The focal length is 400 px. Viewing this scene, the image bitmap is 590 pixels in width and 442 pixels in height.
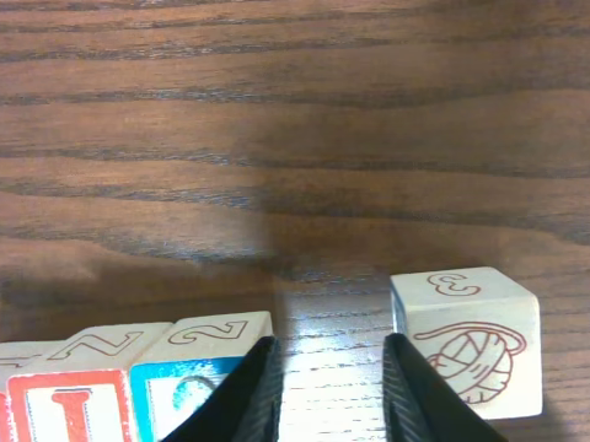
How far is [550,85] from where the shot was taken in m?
0.106

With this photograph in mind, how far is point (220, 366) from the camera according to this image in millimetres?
94

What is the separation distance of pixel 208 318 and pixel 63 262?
4.8 cm

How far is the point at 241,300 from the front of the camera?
123 millimetres

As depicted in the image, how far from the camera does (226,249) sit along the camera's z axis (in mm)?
122

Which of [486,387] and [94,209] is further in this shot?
[94,209]

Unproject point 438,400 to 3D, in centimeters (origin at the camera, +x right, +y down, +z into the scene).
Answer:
(2.4, 3.0, 6.4)

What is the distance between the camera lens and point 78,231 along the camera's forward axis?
126 mm

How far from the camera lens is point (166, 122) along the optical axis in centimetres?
11.9

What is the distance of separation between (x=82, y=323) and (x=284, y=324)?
6.3 cm

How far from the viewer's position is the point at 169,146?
120 mm

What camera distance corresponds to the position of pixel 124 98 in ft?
0.394

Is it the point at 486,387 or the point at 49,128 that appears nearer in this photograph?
the point at 486,387

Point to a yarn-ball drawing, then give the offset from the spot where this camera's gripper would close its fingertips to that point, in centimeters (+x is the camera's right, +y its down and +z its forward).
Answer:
(466, 338), offset (3.2, -0.7, -0.5)

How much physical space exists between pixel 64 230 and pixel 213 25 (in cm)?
7.6

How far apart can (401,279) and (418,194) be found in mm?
25

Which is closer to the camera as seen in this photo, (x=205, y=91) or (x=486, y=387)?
(x=486, y=387)

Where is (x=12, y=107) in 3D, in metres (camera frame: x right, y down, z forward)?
(-0.083, -0.034, 0.124)
